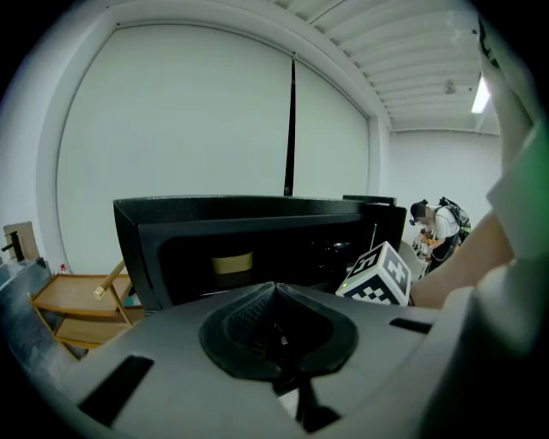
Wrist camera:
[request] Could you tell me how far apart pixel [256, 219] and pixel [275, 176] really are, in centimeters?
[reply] 99.8 centimeters.
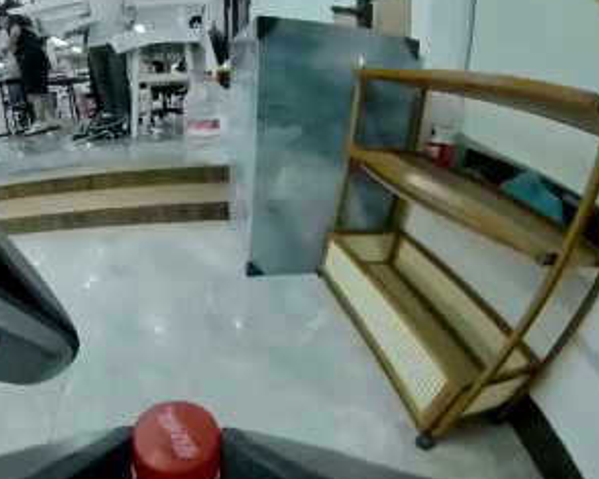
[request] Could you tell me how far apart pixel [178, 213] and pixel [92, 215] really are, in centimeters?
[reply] 45.0 centimeters.
